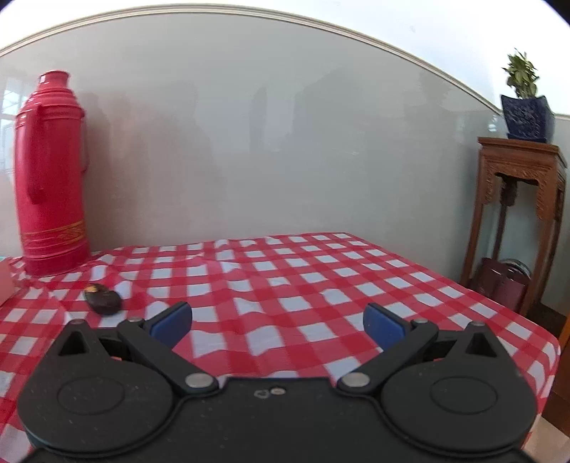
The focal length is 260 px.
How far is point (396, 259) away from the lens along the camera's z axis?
46.2 cm

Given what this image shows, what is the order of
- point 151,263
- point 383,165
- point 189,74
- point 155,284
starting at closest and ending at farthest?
point 155,284
point 151,263
point 189,74
point 383,165

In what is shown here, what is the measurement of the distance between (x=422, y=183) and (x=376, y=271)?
487mm

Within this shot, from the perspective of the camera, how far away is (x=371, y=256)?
0.470 metres

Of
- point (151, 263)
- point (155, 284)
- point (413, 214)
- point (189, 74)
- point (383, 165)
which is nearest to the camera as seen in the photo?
point (155, 284)

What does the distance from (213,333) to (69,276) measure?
0.969 ft

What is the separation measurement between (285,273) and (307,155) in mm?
313

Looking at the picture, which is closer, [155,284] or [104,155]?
[155,284]

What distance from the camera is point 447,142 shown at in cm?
72.3

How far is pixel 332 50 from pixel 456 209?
690 millimetres

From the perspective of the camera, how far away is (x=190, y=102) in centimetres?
47.2

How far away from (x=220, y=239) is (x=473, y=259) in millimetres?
835

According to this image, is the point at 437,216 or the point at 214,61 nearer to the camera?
the point at 214,61

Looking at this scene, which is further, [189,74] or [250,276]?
[189,74]

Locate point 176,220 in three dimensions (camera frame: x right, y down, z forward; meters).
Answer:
(-0.213, -0.045, 0.525)

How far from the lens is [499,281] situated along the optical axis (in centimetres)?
62.2

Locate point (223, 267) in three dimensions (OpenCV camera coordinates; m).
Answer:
(-0.084, 0.040, 0.401)

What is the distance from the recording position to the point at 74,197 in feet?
1.166

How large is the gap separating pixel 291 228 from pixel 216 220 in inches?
6.79

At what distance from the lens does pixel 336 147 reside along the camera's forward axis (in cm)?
60.1

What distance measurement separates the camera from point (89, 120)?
0.406 meters

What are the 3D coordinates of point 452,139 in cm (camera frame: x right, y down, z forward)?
(60.9, -35.7, 72.9)

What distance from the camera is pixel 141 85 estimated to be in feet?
1.395
